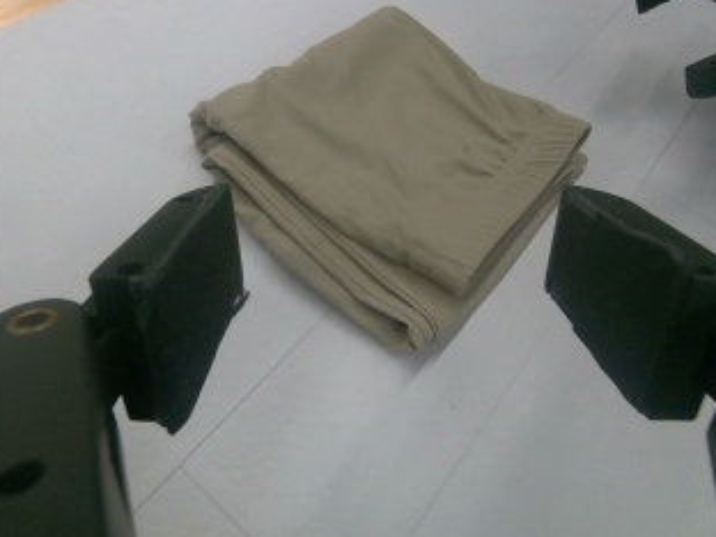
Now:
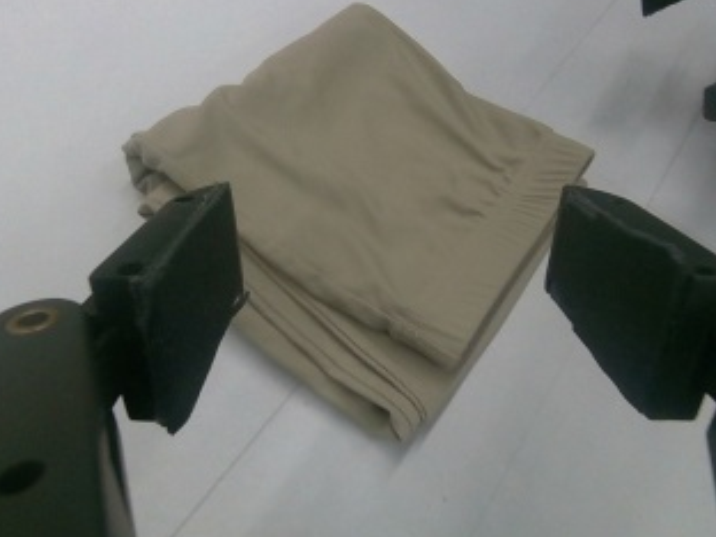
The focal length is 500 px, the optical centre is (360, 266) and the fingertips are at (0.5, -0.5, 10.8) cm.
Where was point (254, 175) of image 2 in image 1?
[298, 137]
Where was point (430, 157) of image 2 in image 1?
[447, 130]
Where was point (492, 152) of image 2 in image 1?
[501, 128]
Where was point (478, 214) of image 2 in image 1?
[487, 174]
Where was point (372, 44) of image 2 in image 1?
[400, 39]
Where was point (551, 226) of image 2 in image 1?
[552, 192]
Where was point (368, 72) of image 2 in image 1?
[396, 61]
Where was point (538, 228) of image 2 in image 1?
[540, 187]
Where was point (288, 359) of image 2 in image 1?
[322, 284]
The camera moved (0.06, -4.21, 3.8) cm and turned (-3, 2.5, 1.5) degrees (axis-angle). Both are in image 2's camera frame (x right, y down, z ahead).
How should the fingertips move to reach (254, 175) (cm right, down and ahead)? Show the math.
Same point in image 1: (298, 137)
Lens distortion: small
Without the rotation = (298, 137) rotated by (3, -2.5, -1.5) degrees = (271, 110)
Disparity in y = 110 - 175 = -65 px
Pixels from centre = 110 - 266 = -156 px
Depth = (focal length * move down - pixels from centre * move ahead) / disparity = (500 * (-4.21) - (-156) * 3.8) / (-65) = (-2105 - (-592.8)) / (-65) = -1512.2 / (-65) = 23.3 cm
Right of the camera = (x - centre x) * depth / focal length = (254 - 360) * 23.3 / 500 = -4.9 cm
Down from the camera = (y - centre y) * depth / focal length = (175 - 266) * 23.3 / 500 = -4.2 cm
From the fingertips = (right, down, depth) - fingertips = (-4.9, -4.2, 23.3) - (0.5, -0.5, 10.8) = (-5.4, -3.7, 12.5) cm
If I closed now, would that point be between the fingertips? no
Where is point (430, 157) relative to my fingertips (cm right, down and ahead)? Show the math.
Same point in image 1: (447, 130)
Lens distortion: small
Without the rotation = (447, 130) rotated by (3, -2.5, -1.5) degrees = (422, 100)
Disparity in y = 100 - 157 = -57 px
Pixels from centre = 100 - 266 = -166 px
Depth = (focal length * move down - pixels from centre * move ahead) / disparity = (500 * (-4.21) - (-166) * 3.8) / (-57) = (-2105 - (-630.8)) / (-57) = -1474.2 / (-57) = 25.9 cm
Right of the camera = (x - centre x) * depth / focal length = (430 - 360) * 25.9 / 500 = 3.6 cm
Down from the camera = (y - centre y) * depth / focal length = (157 - 266) * 25.9 / 500 = -5.6 cm
From the fingertips = (right, down, depth) - fingertips = (3.6, -5.6, 25.9) - (0.5, -0.5, 10.8) = (3.1, -5.1, 15.1) cm
If I closed now, would that point be between the fingertips? no
